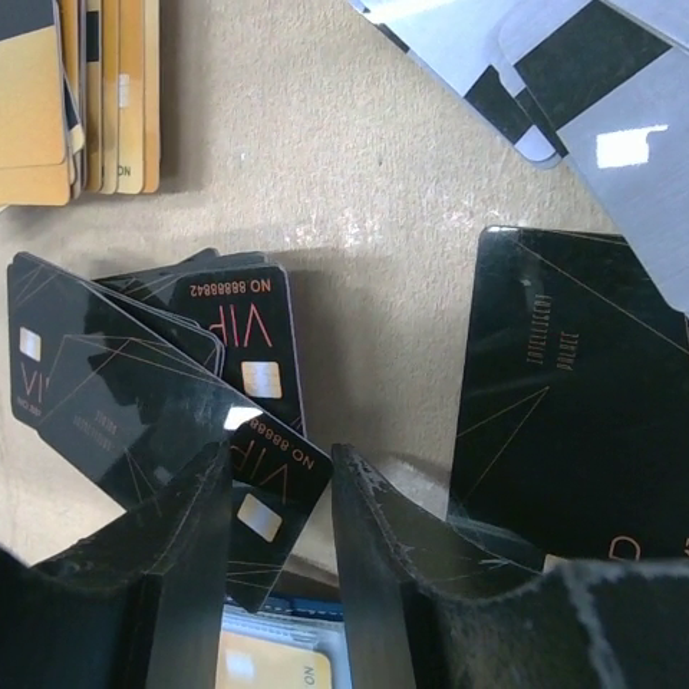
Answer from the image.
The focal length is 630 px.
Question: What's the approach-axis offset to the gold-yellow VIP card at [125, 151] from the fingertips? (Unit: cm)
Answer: about 7.7 cm

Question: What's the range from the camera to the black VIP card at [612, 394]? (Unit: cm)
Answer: about 12.4 cm

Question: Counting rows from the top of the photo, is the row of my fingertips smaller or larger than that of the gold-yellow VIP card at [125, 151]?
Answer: larger

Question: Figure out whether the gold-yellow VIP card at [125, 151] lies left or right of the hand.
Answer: left

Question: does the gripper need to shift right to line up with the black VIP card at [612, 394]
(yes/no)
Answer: yes

